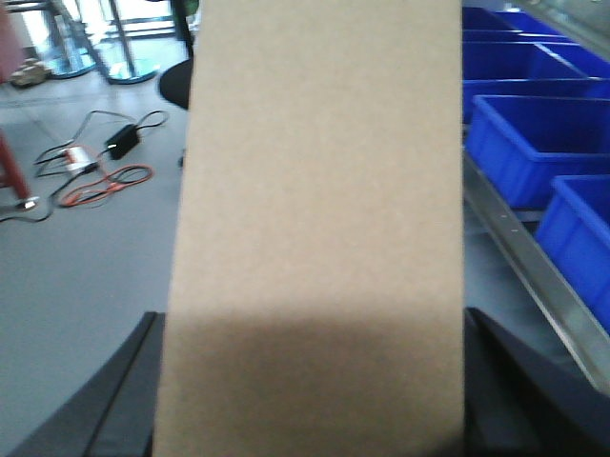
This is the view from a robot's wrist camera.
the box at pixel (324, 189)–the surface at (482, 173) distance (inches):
44.5
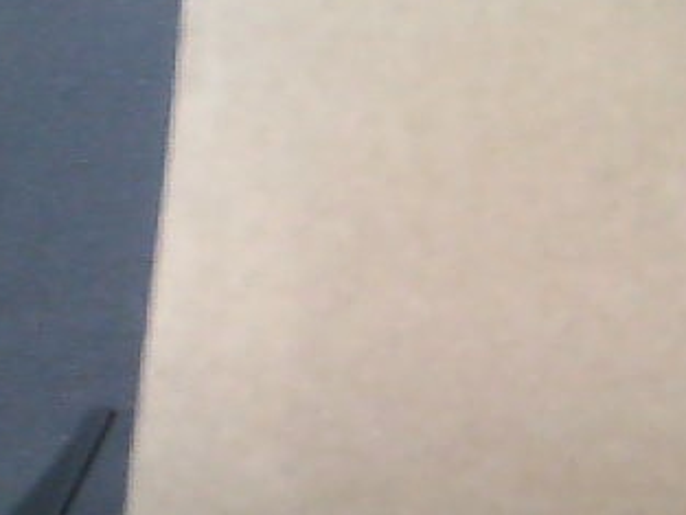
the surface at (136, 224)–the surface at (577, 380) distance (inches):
19.6
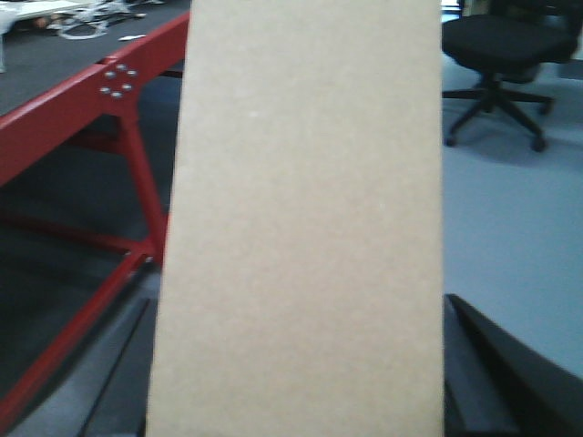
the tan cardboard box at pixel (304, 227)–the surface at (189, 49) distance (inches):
1.7
